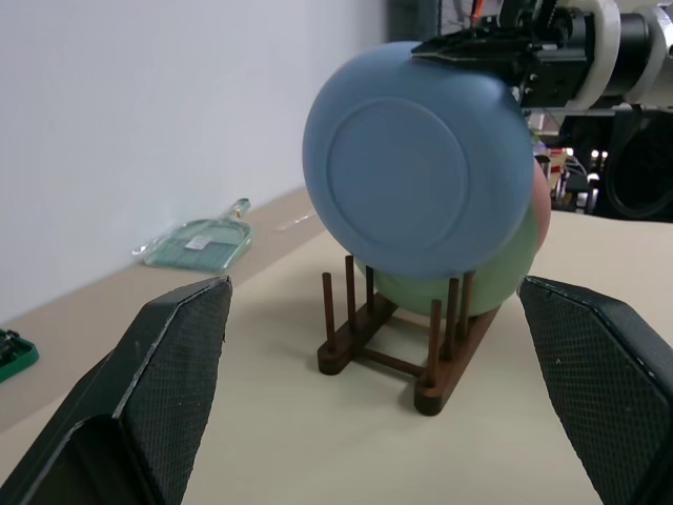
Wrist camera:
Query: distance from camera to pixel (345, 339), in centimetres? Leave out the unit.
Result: 38.7
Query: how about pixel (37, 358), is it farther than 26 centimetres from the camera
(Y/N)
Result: Y
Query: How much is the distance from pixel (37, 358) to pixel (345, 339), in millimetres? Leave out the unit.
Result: 317
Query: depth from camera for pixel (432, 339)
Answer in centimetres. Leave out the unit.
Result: 30.4
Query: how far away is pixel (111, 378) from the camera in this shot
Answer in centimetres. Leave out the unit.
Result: 6.0
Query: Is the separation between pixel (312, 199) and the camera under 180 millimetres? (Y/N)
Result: N
